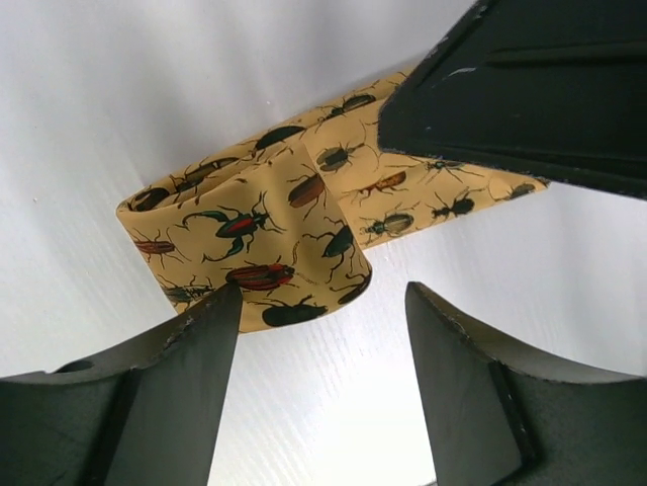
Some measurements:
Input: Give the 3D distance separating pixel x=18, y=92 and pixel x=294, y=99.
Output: About 117 millimeters.
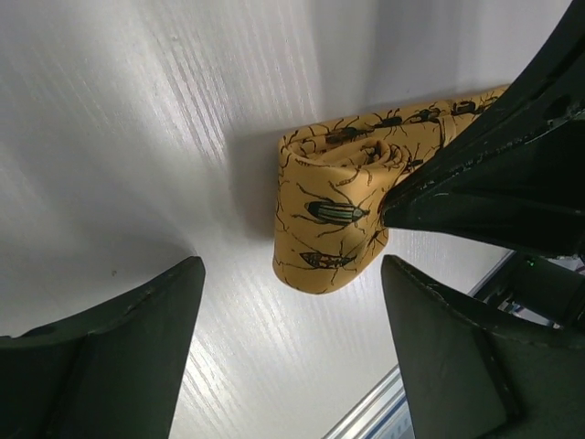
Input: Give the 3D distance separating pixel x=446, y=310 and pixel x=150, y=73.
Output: About 108 millimeters.
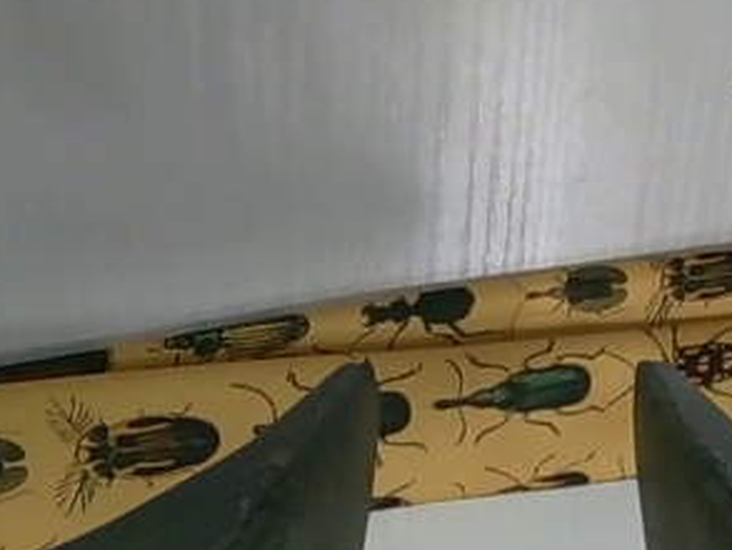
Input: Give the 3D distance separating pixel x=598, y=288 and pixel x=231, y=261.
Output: About 69 millimeters.
